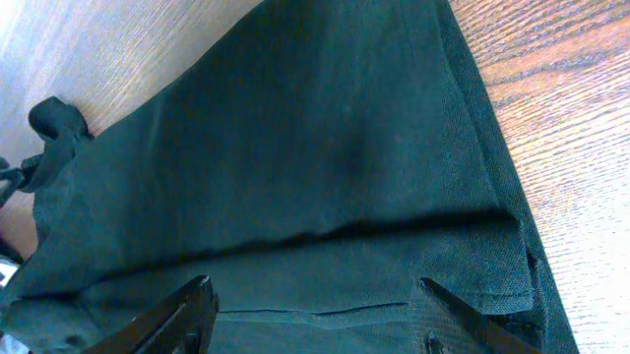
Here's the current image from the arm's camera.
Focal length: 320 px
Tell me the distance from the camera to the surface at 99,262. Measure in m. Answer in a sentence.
I'd estimate 0.365 m.

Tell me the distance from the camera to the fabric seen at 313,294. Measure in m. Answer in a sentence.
I'd estimate 0.210 m.

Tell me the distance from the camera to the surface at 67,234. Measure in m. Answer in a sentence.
I'd estimate 0.387 m.

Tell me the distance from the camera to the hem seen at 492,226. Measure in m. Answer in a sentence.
I'd estimate 0.156 m.

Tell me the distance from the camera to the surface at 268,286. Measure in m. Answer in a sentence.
I'd estimate 0.232 m.

